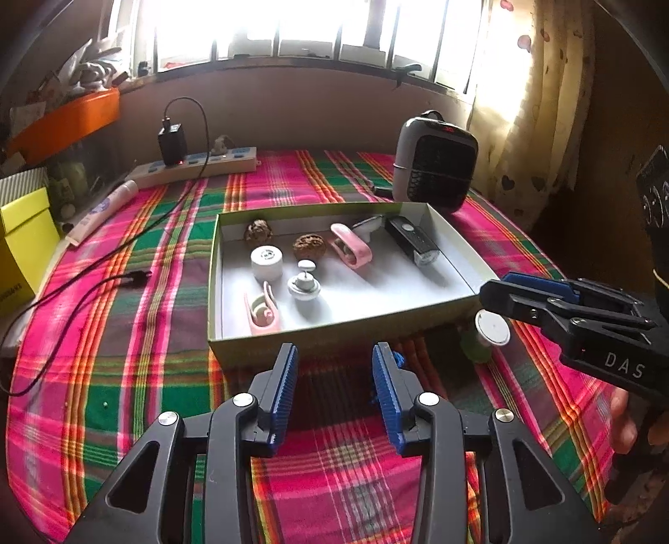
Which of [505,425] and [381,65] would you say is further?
[381,65]

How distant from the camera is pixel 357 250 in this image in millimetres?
228

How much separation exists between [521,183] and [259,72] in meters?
0.800

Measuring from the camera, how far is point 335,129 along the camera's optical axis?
529 mm

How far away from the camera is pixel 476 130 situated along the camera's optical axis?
0.568 metres

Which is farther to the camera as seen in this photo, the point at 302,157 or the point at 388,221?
the point at 302,157

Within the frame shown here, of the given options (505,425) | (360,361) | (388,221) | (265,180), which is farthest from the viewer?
(265,180)

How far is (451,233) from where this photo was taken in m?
0.258

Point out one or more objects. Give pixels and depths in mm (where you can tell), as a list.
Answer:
- white cap (491, 329): 168 mm
- yellow box (21, 243)
- grey heater (434, 163): 291 mm
- tube (104, 209)
- black cable (104, 259)
- white stopper (304, 287): 195 mm

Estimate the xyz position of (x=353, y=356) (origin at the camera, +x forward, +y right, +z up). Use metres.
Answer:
(0.176, 0.013, -0.050)

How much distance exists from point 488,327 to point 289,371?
0.153 m

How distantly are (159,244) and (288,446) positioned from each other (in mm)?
243

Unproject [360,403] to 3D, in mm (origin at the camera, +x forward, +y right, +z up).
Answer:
(153, 16, -76)

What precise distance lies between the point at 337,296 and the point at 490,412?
0.512 feet

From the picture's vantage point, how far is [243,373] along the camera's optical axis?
15.6 cm

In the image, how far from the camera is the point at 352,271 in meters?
0.238

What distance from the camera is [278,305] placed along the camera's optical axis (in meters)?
0.200

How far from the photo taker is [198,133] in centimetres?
43.7
